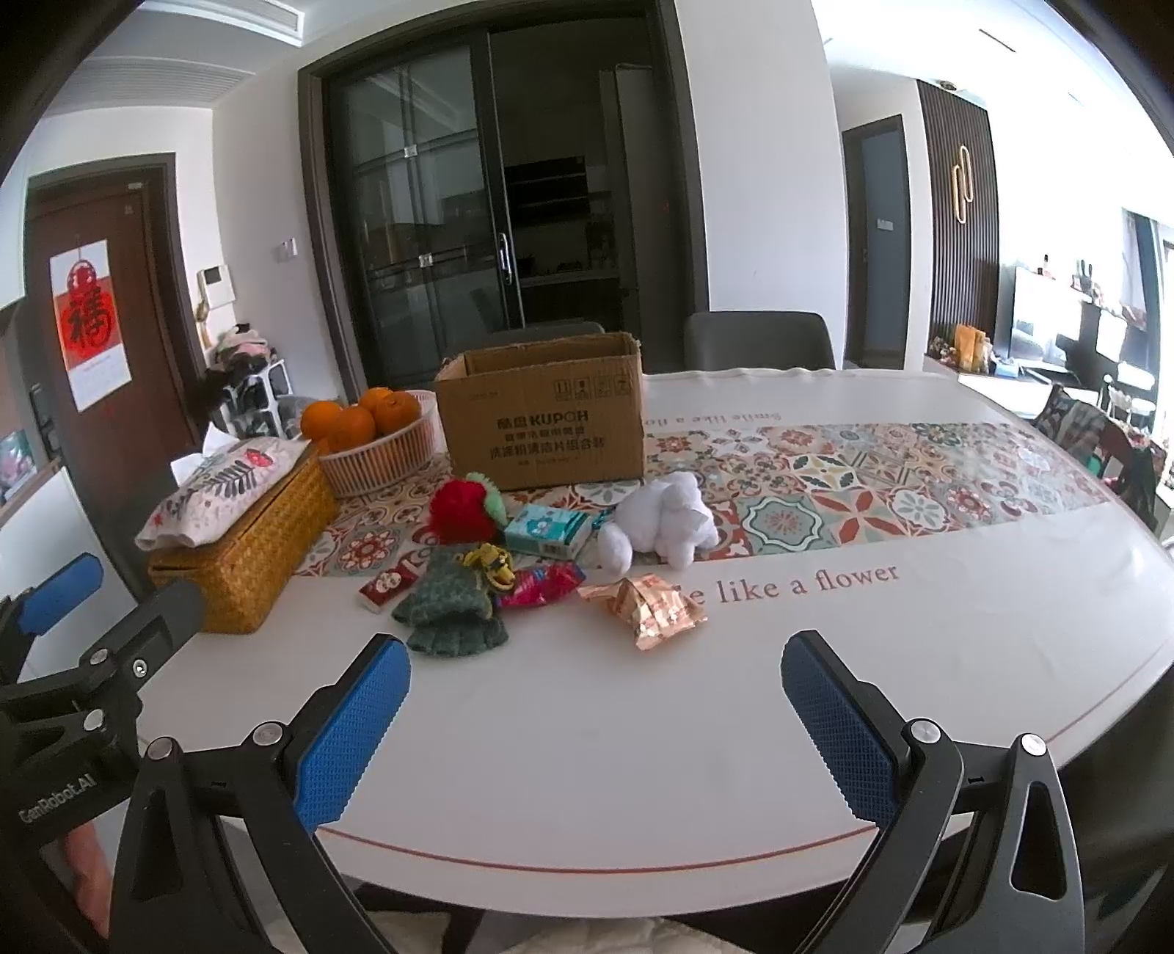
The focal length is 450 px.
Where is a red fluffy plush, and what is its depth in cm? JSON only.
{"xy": [461, 508], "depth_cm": 38.5}
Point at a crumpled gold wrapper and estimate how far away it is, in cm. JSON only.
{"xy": [646, 606], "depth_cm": 29.8}
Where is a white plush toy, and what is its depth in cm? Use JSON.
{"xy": [661, 523], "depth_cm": 36.7}
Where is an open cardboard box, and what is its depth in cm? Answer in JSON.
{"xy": [544, 419], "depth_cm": 44.7}
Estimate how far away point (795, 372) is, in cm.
79.6
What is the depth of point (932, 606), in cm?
28.4
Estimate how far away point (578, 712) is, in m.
0.26
